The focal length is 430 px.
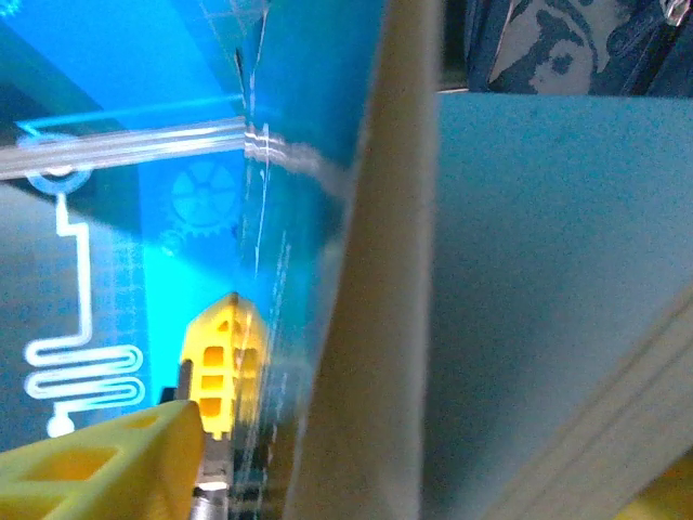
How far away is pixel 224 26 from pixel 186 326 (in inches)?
18.03

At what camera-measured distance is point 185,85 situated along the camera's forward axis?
0.626 meters

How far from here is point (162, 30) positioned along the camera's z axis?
1.698ft

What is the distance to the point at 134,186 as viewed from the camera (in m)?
0.743

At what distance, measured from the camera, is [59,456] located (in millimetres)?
70

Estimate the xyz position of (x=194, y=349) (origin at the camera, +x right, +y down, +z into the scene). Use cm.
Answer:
(-7.4, 4.1, 20.2)

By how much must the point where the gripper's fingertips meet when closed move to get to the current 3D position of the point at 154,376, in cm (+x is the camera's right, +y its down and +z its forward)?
(-31.8, 14.9, 59.6)

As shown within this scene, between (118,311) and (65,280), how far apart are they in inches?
4.25

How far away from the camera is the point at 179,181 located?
746mm

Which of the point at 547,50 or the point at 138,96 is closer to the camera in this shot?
the point at 547,50

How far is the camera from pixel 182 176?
748 mm

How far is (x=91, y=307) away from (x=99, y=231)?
0.431 ft

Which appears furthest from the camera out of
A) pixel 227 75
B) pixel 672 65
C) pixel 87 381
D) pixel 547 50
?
pixel 87 381

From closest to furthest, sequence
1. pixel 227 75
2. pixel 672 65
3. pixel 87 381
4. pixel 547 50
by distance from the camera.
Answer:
1. pixel 672 65
2. pixel 547 50
3. pixel 227 75
4. pixel 87 381

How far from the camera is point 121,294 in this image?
28.02 inches

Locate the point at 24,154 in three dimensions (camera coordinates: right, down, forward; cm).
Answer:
(-56.0, -19.0, 72.5)

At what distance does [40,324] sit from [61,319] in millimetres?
34

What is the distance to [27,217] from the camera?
72.6cm

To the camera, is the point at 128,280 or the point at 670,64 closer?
the point at 670,64

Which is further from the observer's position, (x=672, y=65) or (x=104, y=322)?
(x=104, y=322)

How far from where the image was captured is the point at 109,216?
73.4 cm

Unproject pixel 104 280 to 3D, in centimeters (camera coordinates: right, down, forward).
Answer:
(-41.4, 2.7, 71.5)

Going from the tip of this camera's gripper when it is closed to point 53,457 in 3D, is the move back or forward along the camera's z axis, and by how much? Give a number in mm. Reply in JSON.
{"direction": "back", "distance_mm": 24}

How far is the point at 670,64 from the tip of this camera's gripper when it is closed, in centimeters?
20.6

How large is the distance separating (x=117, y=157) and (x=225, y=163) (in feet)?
0.620

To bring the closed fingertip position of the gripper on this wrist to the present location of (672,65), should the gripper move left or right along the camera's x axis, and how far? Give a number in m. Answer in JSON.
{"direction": "right", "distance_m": 0.140}

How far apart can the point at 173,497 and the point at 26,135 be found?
841mm
